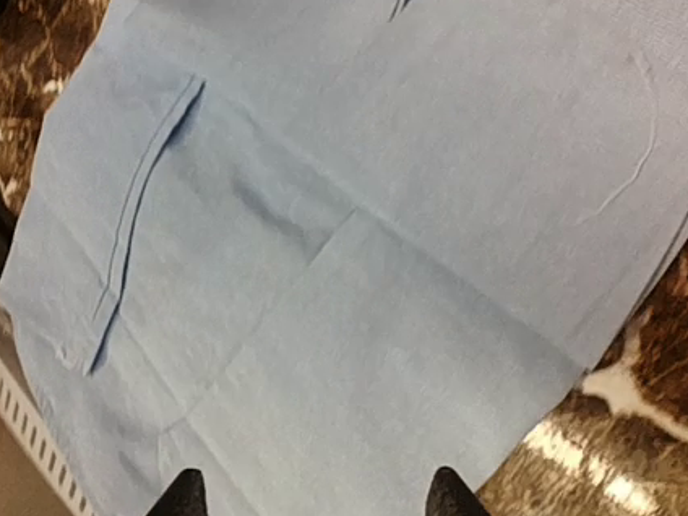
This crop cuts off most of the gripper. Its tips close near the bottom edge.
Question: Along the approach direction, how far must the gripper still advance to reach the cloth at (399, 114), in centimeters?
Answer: About 11.8 cm

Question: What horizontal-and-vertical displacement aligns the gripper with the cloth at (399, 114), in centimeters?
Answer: 2.8 cm right; 3.8 cm up

